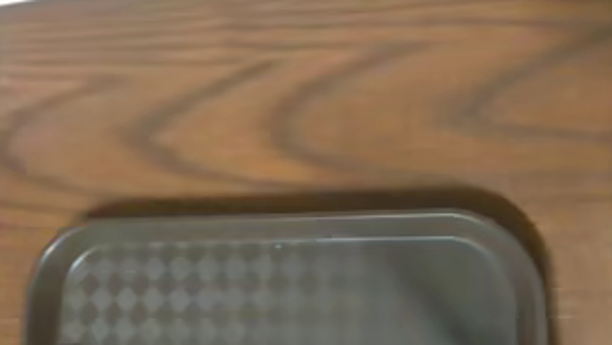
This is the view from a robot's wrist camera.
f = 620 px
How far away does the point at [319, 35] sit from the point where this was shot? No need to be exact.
36 centimeters.

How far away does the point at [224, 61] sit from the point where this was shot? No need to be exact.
38 centimeters.

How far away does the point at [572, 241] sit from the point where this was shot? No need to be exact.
29 centimeters.

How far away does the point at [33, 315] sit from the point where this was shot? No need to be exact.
40 centimeters.

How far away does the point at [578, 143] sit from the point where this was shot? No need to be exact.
30 centimeters.

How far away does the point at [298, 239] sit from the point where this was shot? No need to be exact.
35 centimeters.

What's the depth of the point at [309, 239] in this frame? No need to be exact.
34 centimeters.

